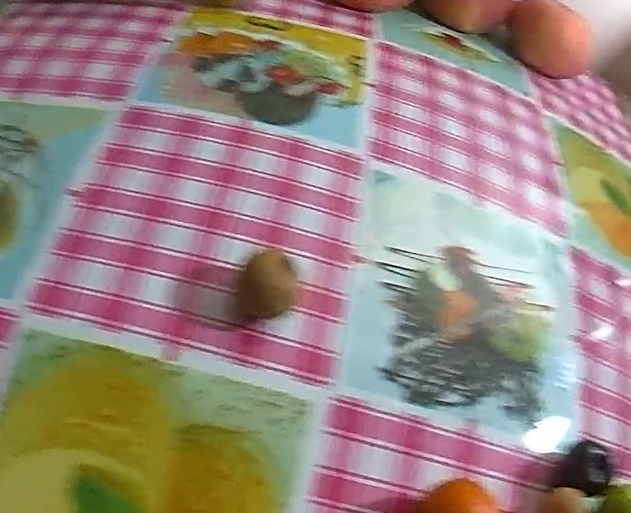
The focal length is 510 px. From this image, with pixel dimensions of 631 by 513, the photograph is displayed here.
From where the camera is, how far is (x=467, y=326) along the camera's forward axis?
0.22m

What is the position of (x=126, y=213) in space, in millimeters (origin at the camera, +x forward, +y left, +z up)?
(210, 79, 21)

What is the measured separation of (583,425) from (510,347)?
0.05 metres

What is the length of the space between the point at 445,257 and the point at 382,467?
105 millimetres

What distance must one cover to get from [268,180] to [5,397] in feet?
0.48

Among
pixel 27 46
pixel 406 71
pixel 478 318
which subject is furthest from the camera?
pixel 406 71

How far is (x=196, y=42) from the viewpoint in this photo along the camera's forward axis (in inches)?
11.20

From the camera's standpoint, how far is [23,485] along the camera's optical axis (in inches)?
5.50

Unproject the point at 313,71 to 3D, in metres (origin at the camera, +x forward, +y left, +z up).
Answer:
(0.288, -0.003, 0.110)

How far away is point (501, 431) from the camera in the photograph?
0.650 ft

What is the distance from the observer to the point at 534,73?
37.6 centimetres

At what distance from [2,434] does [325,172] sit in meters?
0.18

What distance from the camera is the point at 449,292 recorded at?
8.96 inches

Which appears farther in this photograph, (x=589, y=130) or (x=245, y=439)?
(x=589, y=130)

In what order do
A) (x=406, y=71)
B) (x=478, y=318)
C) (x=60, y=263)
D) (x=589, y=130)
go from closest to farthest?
(x=60, y=263), (x=478, y=318), (x=406, y=71), (x=589, y=130)

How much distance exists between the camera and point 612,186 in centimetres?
31.8

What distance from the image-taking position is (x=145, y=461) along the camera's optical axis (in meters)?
0.16

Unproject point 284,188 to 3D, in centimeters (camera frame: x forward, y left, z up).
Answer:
(23.6, 1.3, 3.2)

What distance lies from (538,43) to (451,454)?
0.33 m

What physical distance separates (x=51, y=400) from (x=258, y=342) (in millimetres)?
80

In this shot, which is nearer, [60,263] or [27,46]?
[60,263]

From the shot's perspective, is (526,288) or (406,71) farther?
(406,71)

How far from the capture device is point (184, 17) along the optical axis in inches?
11.88
